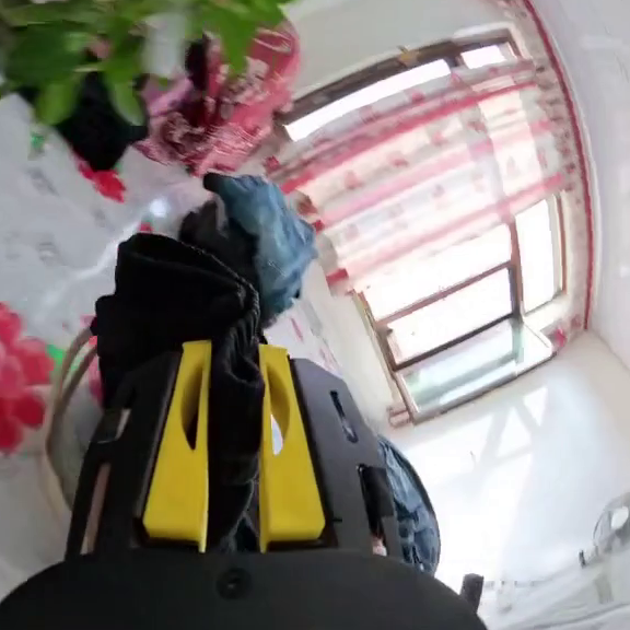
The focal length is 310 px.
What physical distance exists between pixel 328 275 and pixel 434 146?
3.942ft

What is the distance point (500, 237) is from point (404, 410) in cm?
184.1

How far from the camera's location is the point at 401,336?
3.000 metres

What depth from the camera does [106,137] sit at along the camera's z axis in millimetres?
397

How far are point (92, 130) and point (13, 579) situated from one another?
0.611 meters

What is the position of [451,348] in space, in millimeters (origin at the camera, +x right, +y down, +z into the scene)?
(1393, 306, 3020)

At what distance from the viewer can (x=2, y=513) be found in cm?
11.0

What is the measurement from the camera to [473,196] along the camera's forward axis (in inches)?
83.95

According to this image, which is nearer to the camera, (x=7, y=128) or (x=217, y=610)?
(x=217, y=610)

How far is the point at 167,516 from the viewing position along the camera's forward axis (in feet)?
0.171

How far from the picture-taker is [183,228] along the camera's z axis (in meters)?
0.703

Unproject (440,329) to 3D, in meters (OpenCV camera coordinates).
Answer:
(1.254, 0.125, 2.997)

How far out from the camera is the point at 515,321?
290.0 centimetres

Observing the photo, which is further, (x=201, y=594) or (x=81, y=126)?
(x=81, y=126)

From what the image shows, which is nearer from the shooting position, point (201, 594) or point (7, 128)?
point (201, 594)

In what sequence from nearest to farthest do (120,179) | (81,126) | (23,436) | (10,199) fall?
(23,436), (10,199), (81,126), (120,179)

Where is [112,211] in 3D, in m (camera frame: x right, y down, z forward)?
(-0.340, -0.191, 0.442)

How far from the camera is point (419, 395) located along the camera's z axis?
3.243 metres

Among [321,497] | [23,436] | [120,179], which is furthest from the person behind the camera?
[120,179]

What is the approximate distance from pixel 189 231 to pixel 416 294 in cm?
242.6

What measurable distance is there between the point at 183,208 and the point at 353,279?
1680 millimetres

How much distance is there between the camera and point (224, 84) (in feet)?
2.421
